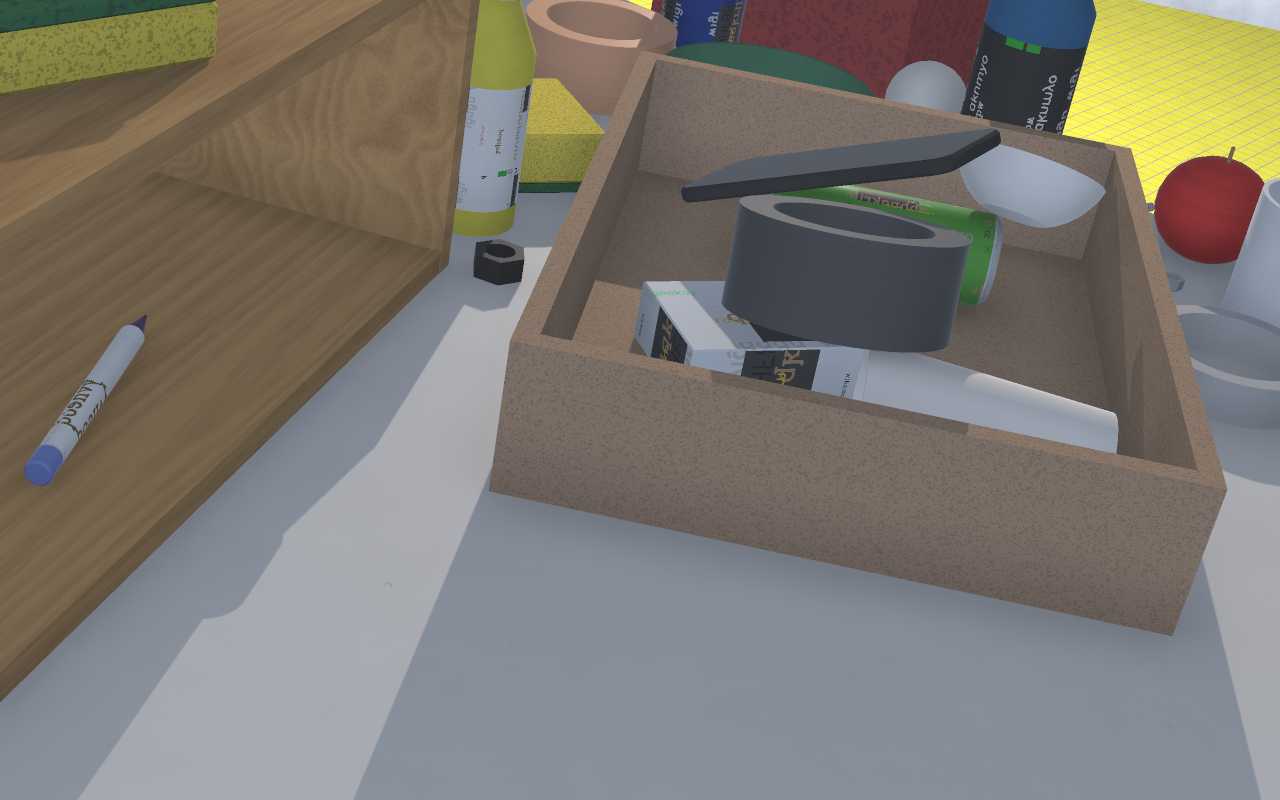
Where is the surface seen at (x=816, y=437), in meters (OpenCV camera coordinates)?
(0.073, 0.016, 0.757)

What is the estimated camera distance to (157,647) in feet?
2.186

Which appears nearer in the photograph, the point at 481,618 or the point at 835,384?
the point at 481,618

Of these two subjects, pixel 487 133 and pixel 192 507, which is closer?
pixel 192 507

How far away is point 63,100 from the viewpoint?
636mm

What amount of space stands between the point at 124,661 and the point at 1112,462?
0.396m

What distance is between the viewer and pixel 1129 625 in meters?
0.779

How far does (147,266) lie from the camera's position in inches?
35.21

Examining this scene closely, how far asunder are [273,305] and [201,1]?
0.755 ft

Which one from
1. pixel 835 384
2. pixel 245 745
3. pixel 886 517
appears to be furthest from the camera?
pixel 835 384

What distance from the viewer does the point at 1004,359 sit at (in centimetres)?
98.0

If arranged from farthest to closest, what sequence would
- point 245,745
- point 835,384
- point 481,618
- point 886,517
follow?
point 835,384, point 886,517, point 481,618, point 245,745

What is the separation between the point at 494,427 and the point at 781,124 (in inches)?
13.93

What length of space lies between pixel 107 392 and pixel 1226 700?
0.484 meters

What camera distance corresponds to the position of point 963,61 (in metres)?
2.571

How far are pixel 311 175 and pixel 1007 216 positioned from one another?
0.382 metres

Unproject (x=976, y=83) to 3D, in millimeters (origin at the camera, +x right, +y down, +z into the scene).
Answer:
(215, -202, 1165)

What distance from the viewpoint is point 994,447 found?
748 mm

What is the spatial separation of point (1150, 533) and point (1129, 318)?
21.6 cm

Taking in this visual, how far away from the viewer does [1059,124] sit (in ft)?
3.827

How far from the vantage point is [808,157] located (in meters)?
0.986

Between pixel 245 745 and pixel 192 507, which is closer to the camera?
pixel 245 745

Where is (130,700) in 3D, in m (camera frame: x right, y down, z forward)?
(-0.179, 0.105, 0.639)
